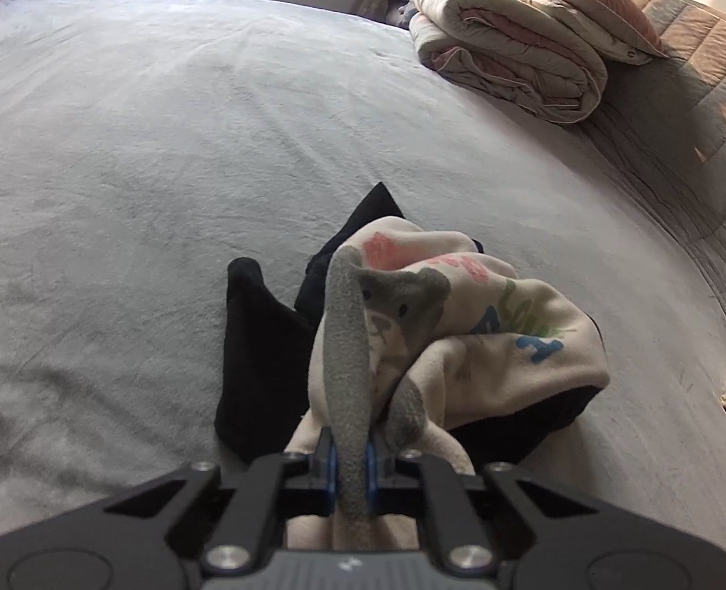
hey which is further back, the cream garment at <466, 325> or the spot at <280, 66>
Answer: The spot at <280, 66> lies farther out.
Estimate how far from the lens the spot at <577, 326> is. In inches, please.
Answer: Approximately 9.1 inches.
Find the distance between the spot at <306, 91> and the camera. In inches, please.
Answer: Roughly 22.0 inches from the viewpoint.
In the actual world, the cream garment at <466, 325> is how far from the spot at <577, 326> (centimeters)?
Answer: It's about 8.6 centimeters.
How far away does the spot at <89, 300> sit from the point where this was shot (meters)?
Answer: The camera is 0.229 meters from the spot at <89, 300>.
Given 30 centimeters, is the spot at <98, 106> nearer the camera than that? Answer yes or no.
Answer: No
